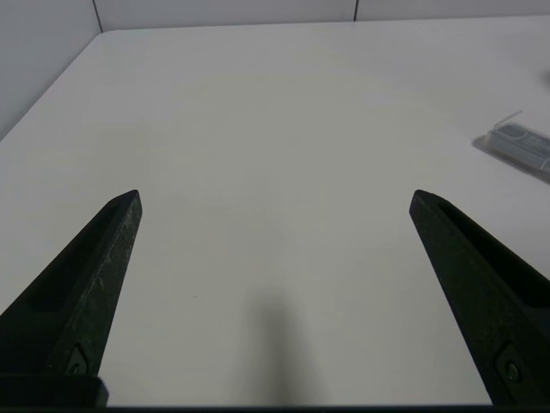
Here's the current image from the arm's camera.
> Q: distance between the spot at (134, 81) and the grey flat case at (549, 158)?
15.8 inches
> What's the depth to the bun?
not in the image
